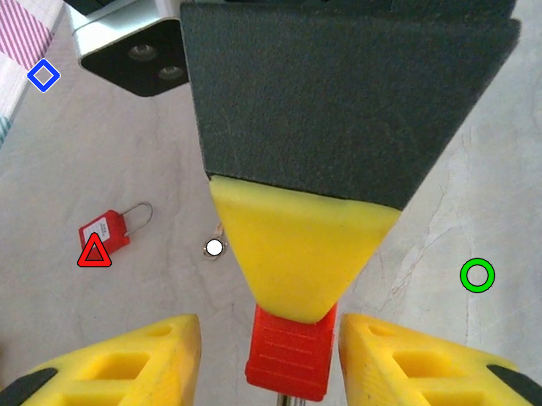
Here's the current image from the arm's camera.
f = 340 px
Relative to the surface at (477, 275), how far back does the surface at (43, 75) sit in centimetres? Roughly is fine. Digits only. 27
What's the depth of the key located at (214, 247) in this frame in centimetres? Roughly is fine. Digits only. 33
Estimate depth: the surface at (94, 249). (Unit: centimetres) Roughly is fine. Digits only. 35
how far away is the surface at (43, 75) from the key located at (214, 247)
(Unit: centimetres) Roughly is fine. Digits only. 44
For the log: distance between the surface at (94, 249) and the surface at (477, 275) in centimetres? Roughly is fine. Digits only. 35
